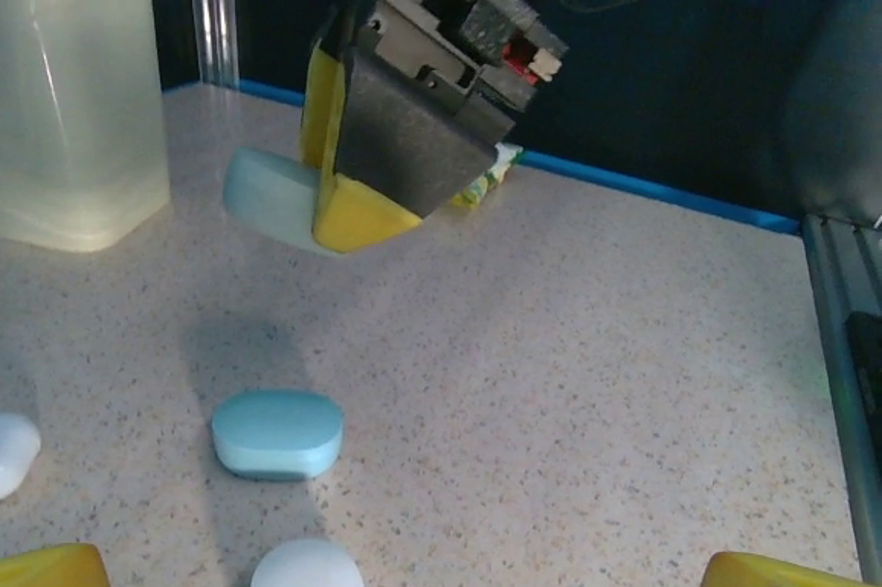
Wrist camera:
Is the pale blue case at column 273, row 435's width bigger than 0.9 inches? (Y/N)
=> Y
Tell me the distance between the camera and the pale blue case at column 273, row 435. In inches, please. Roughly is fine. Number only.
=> 10
